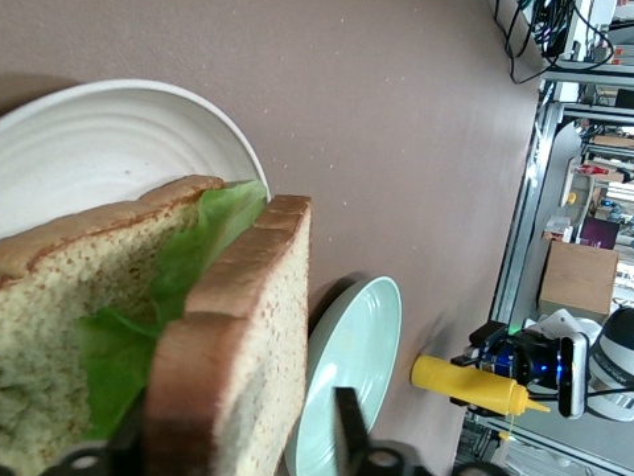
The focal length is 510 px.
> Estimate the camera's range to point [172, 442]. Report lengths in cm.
The depth is 11.9cm.
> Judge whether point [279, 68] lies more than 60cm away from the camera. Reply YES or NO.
NO
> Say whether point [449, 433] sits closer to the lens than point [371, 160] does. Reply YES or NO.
NO
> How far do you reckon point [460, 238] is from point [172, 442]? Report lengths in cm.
It comes to 78.0cm.
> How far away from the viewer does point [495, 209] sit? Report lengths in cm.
Depth: 109.1cm.
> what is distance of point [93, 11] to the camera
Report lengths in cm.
18.5cm from the camera.
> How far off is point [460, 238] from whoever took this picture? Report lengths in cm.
85.1cm from the camera.
